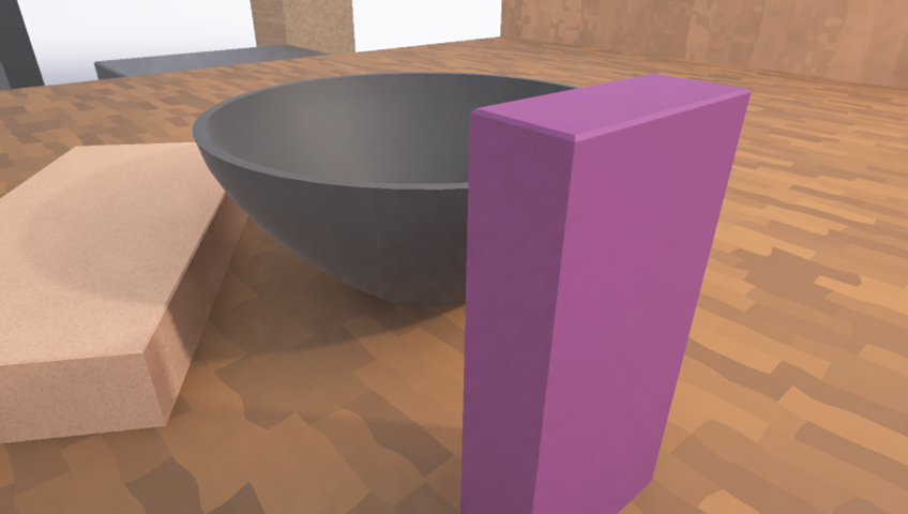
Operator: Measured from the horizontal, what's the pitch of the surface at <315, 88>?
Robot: 78 degrees.
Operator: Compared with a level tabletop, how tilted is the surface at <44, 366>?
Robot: 88 degrees.
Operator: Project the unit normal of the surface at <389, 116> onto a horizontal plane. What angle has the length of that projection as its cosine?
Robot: 30 degrees.
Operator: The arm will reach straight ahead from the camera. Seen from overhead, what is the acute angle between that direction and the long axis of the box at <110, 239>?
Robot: 10 degrees.
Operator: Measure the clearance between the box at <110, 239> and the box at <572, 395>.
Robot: 0.111 meters.
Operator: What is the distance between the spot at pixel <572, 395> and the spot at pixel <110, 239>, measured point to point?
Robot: 0.227 meters.
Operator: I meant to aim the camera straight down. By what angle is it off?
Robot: 62 degrees.
